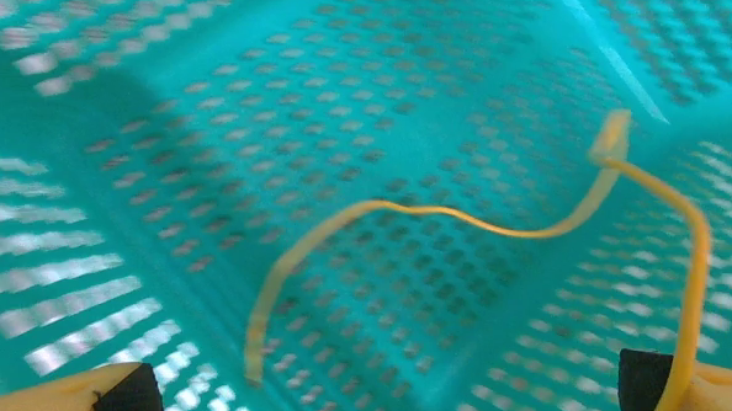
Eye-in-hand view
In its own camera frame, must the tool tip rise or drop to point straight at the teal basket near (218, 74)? Up.
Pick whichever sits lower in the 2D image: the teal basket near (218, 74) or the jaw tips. The jaw tips.
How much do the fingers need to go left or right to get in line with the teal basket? 7.7 centimeters to the left.
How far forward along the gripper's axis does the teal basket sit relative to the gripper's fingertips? 15.2 centimeters.
